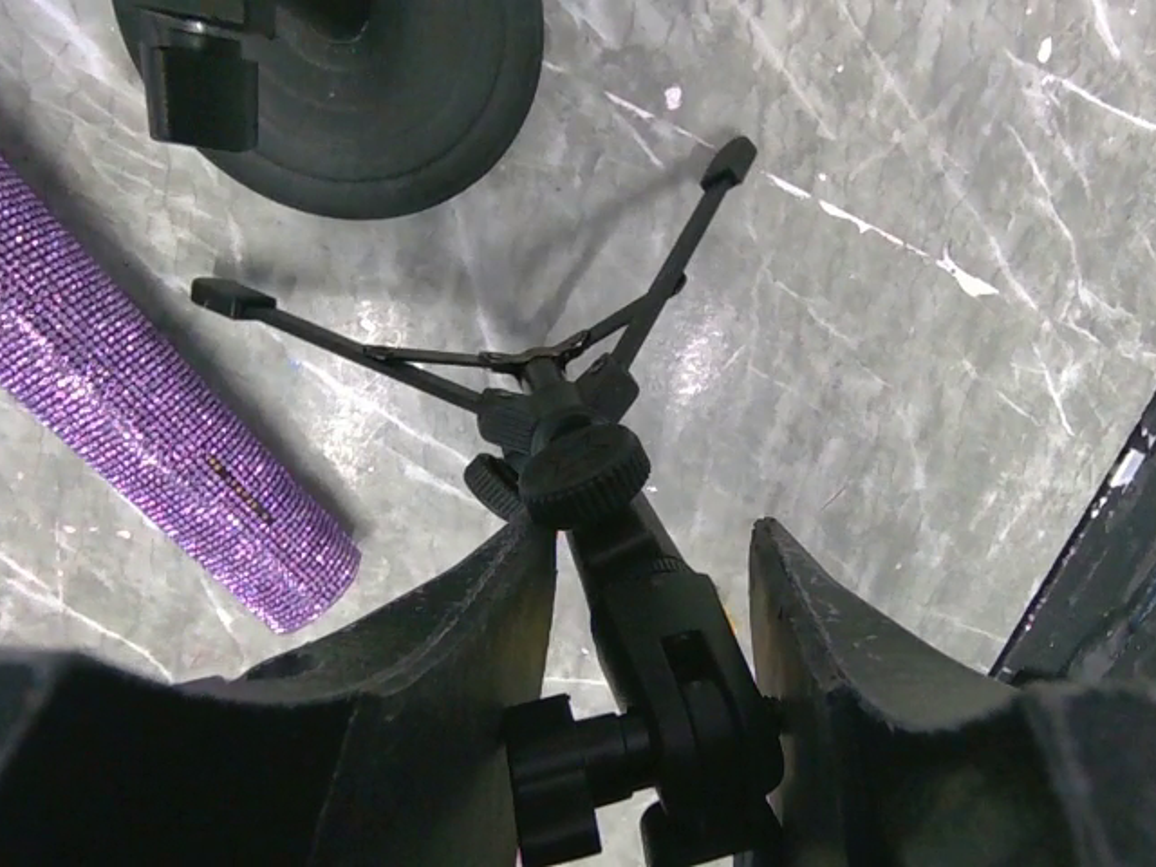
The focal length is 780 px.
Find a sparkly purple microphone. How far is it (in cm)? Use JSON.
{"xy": [29, 307], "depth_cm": 20.5}
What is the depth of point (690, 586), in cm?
12.2
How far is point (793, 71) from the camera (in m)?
0.268
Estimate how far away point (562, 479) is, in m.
0.138
